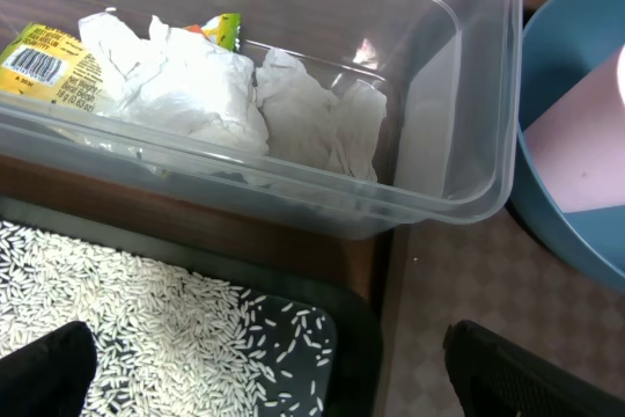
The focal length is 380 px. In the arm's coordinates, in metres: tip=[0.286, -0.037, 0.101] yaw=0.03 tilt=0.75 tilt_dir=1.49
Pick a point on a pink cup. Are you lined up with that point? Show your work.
Pink cup: pixel (581, 137)
Going straight down, the gripper lands at: (245, 330)
Error right in the picture ≈ 0.155 m
Error up in the picture ≈ 0.089 m
Picture right, in the arm's axes = (cos(yaw), sin(yaw)) = (cos(0.03), sin(0.03)) = (1.000, 0.030)
Picture up, in the arm's axes = (-sin(yaw), cos(yaw)) = (-0.030, 1.000)
Move = error right × picture right + error up × picture up = 0.155 × (1.000, 0.030) + 0.089 × (-0.030, 1.000) = (0.152, 0.094) m
Target = tip + move = (0.286, -0.037) + (0.152, 0.094) = (0.438, 0.057) m
Distance to move = √(0.152² + 0.094²) = 0.179 m
Lined up (within 0.02 m)? 0.179 ≥ 0.02, so no
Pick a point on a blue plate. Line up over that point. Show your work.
Blue plate: pixel (579, 29)
Going straight down, the gripper lands at: (245, 330)
Error right in the picture ≈ 0.212 m
Error up in the picture ≈ 0.188 m
Picture right, in the arm's axes = (cos(yaw), sin(yaw)) = (cos(0.03), sin(0.03)) = (1.000, 0.030)
Picture up, in the arm's axes = (-sin(yaw), cos(yaw)) = (-0.030, 1.000)
Move = error right × picture right + error up × picture up = 0.212 × (1.000, 0.030) + 0.188 × (-0.030, 1.000) = (0.206, 0.194) m
Target = tip + move = (0.286, -0.037) + (0.206, 0.194) = (0.492, 0.157) m
Distance to move = √(0.206² + 0.194²) = 0.283 m
Lined up already (within 0.02 m)? 0.283 ≥ 0.02, so no
